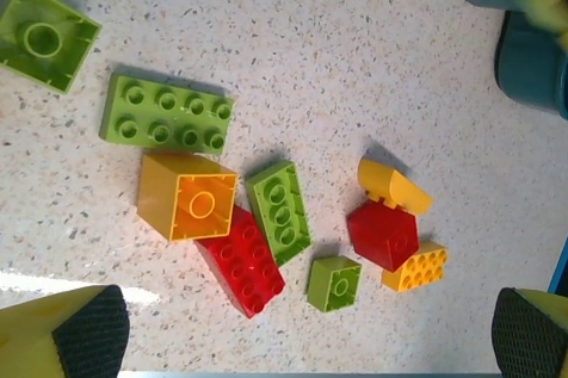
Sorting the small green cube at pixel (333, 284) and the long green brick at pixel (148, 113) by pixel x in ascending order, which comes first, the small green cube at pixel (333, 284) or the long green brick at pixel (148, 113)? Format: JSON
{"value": "the long green brick"}
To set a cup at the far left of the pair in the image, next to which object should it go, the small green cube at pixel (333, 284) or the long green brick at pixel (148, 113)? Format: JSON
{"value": "the long green brick"}
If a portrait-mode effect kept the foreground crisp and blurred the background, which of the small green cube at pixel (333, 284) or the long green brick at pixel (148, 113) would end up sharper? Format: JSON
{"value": "the long green brick"}
